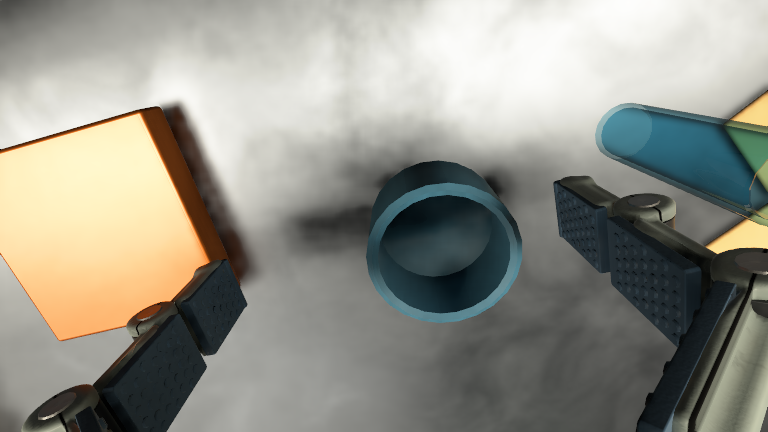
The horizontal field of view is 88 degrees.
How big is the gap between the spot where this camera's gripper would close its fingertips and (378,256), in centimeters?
0.8

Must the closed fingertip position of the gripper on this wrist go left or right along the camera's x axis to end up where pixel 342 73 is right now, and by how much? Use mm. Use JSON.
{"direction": "left", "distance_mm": 21}

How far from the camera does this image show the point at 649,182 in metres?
0.195

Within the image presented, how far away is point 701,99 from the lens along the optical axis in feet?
0.594

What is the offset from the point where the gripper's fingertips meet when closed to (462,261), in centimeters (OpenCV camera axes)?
(3.8, 1.0, 3.7)

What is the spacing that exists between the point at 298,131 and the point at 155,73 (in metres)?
0.068

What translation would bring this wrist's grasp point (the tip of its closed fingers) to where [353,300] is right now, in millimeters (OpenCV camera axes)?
(-19, 34, 53)

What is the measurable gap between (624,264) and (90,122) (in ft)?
0.750

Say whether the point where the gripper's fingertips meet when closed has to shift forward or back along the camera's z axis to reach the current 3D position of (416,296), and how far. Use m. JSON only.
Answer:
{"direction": "forward", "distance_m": 0.019}

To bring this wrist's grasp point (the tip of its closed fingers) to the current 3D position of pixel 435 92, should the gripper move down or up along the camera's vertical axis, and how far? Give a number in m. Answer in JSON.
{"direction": "up", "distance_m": 0.069}

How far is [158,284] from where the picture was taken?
20.0 cm

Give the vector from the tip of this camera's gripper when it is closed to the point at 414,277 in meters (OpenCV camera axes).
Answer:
(0.013, 0.019, 0.036)

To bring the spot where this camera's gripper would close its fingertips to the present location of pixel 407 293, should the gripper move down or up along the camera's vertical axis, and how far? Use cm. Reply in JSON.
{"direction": "down", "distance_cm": 2.3}

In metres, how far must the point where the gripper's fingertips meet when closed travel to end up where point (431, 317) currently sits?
0.039

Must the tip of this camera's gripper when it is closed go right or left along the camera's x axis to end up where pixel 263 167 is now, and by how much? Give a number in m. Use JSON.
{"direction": "left", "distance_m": 0.061}

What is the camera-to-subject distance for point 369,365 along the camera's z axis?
0.239 metres

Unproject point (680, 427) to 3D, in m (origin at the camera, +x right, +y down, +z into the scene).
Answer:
(0.044, 0.032, 0.060)

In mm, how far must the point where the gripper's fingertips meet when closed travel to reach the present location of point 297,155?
66

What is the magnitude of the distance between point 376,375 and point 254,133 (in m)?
0.155

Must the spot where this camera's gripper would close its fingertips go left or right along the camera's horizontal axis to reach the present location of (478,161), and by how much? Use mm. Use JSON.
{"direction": "right", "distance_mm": 43}
